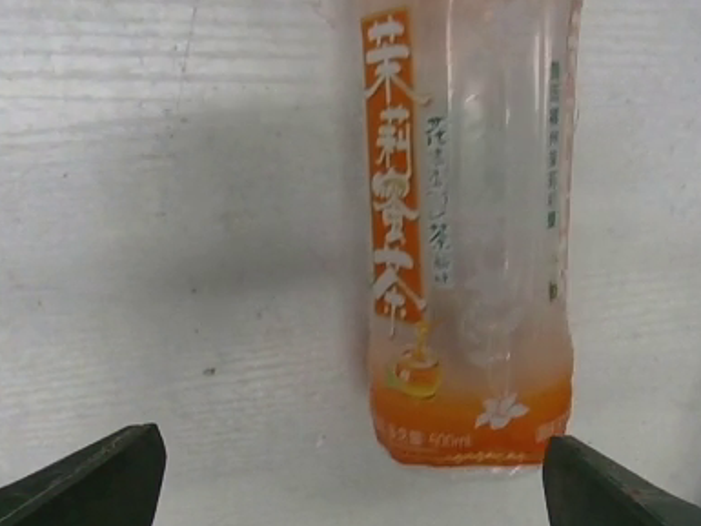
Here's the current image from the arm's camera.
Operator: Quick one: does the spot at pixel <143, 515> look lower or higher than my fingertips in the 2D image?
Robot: lower
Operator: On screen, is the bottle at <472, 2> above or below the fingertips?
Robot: above
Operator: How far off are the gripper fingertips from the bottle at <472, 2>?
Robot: roughly 4.4 inches
